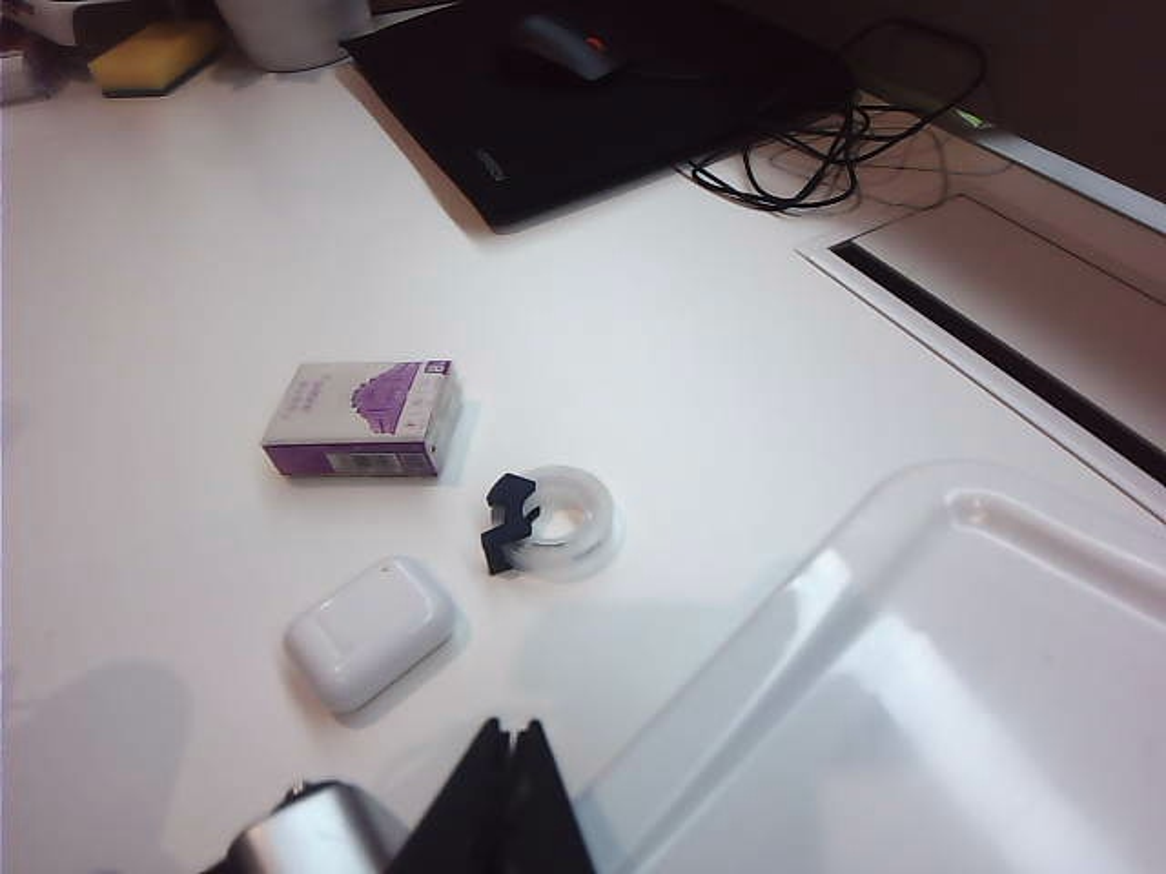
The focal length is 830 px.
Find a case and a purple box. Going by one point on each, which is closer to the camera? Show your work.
Case: pixel (368, 630), depth ≈ 29.3 cm
Purple box: pixel (359, 419), depth ≈ 36.1 cm
Comparison: 29.3 < 36.1
Answer: case
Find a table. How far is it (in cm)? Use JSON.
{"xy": [184, 365], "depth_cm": 45.6}
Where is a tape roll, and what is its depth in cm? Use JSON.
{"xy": [556, 521], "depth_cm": 33.4}
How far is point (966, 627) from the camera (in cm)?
28.8
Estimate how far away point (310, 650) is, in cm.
29.1
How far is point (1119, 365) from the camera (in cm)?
36.7
